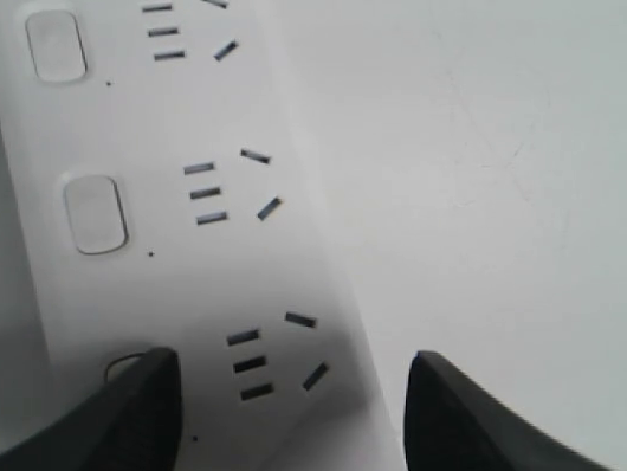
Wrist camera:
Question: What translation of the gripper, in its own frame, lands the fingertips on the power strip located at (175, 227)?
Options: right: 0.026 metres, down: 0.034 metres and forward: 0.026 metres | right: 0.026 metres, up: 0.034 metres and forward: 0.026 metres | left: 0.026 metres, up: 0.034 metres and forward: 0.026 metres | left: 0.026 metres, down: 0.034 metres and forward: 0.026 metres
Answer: left: 0.026 metres, up: 0.034 metres and forward: 0.026 metres

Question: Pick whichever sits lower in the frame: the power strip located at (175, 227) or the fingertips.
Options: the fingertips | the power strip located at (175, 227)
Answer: the fingertips

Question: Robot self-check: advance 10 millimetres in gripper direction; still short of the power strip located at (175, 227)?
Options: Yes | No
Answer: Yes

